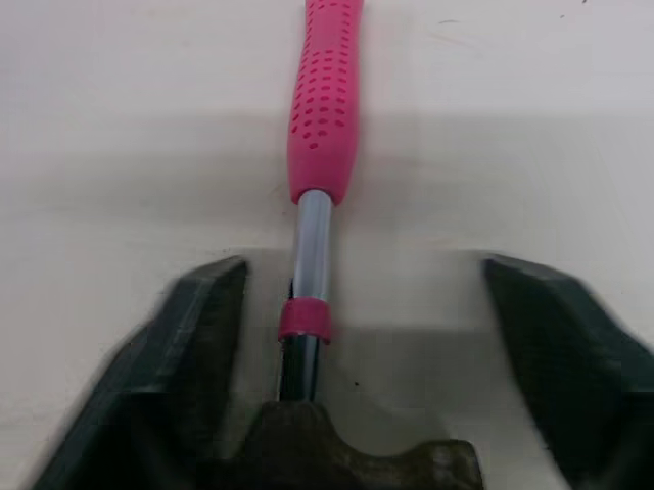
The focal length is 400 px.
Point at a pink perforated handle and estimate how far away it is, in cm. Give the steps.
Pixel: (323, 128)
Opposite edges: (293, 99), (358, 103)
Size in the image = √((358 - 293)² + (103 - 99)²) = 65 px
Actual size ≈ 2.0 cm
Depth = focal length · actual size / size in the image = 400 · 2.0 / 65 = 12.3 cm
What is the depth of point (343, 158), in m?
0.112
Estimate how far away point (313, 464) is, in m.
0.063
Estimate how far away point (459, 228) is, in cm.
11.5
